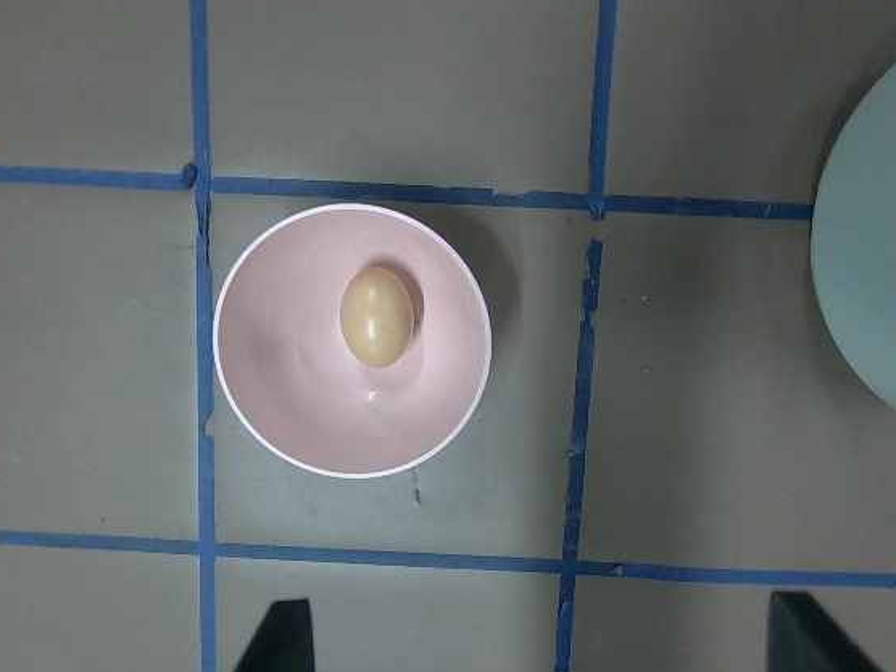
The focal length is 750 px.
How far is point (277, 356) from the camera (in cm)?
44.7
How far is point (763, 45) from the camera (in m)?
0.432
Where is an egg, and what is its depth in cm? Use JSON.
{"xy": [377, 315], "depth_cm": 42.7}
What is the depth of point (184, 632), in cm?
50.9
